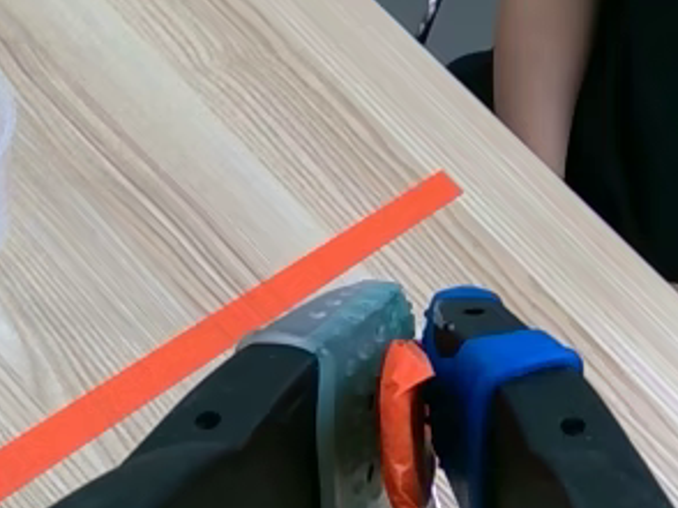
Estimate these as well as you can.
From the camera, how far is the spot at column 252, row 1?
600 mm
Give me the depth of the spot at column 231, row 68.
565 mm
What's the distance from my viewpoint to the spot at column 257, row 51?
576 mm
